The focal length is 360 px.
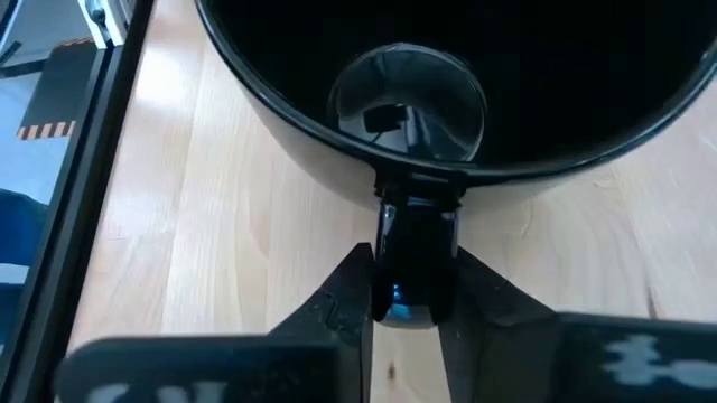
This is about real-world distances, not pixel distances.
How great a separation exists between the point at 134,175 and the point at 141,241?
39 millimetres

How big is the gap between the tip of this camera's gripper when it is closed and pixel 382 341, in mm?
40

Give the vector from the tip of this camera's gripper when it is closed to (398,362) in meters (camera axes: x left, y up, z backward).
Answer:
(-0.004, -0.038, -0.020)

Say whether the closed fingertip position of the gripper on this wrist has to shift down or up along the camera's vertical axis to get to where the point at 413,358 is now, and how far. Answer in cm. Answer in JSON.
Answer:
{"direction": "down", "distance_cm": 3.7}

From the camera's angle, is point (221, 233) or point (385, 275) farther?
point (221, 233)

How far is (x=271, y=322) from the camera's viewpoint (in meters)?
0.14

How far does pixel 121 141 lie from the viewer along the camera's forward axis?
0.653ft

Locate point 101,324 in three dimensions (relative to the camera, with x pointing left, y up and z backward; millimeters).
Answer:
(112, -54, -158)

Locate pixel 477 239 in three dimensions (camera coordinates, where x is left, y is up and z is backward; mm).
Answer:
(-46, -14, -140)

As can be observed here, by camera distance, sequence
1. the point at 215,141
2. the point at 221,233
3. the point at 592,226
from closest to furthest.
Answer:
1. the point at 592,226
2. the point at 221,233
3. the point at 215,141

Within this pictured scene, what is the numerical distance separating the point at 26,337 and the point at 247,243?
0.351 ft

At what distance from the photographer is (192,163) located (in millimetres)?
183

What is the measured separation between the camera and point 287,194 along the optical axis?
165 mm

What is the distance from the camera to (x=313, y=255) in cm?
15.1

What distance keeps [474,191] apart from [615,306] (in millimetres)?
92

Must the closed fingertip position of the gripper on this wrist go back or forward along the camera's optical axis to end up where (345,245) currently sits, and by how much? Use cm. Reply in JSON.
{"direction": "forward", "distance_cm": 4.1}

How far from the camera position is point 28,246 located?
178 millimetres

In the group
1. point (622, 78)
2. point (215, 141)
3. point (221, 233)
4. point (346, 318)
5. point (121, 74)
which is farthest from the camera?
point (121, 74)

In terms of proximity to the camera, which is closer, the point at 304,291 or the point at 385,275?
the point at 385,275

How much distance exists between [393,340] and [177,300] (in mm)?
94

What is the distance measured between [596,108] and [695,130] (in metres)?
0.07

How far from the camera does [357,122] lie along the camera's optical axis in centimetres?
15.2

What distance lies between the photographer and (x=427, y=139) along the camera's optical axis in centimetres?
14.9

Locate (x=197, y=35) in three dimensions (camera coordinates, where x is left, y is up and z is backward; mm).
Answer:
(98, 101, -221)

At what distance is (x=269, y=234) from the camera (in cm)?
15.9

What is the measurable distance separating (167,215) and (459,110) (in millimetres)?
142

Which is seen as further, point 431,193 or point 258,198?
point 258,198
